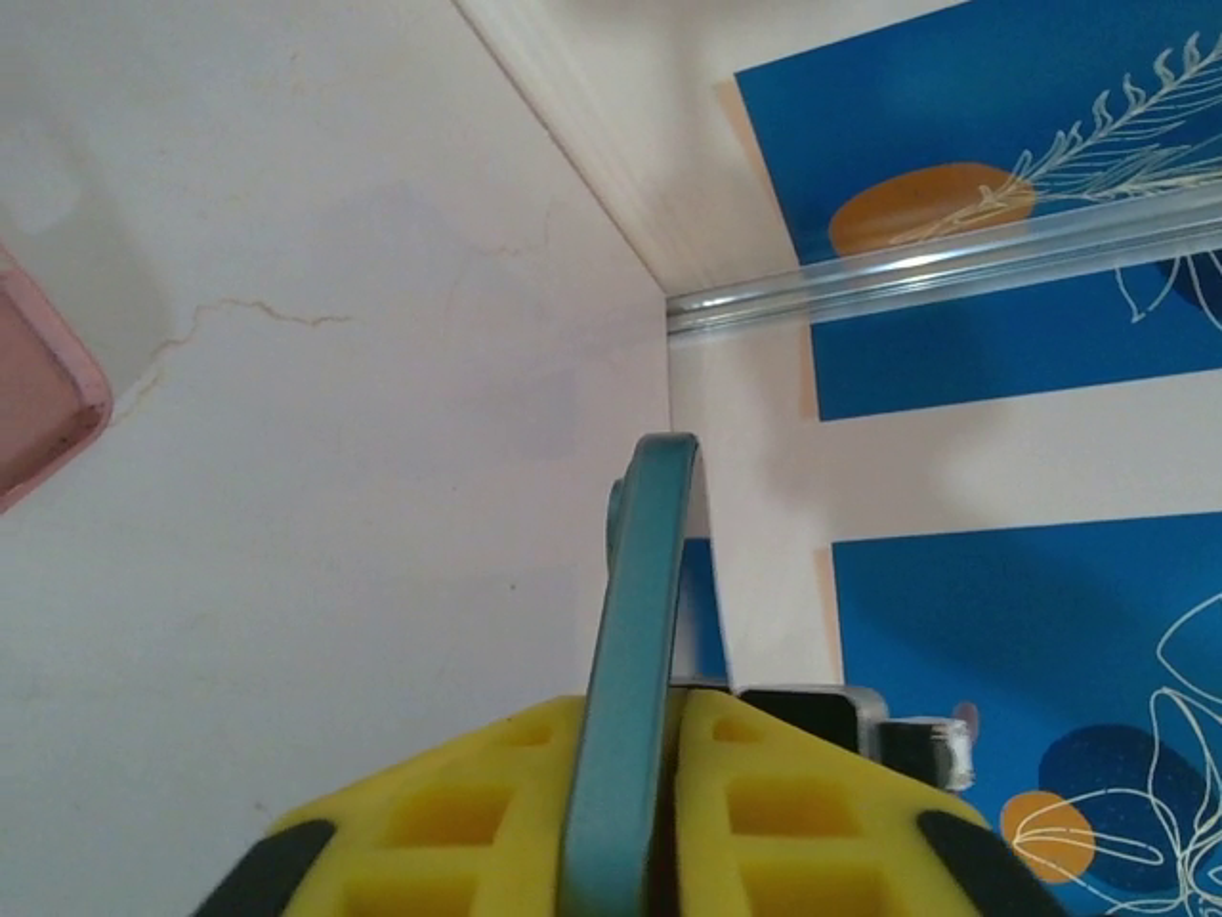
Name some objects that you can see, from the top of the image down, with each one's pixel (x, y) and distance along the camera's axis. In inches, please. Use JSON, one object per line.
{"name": "blue art print", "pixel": [976, 113], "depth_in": 19.8}
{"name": "clear plastic tube", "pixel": [1110, 235], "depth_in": 23.9}
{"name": "pink tray", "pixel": [56, 400], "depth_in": 7.4}
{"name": "blue art print", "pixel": [1087, 656], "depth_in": 22.2}

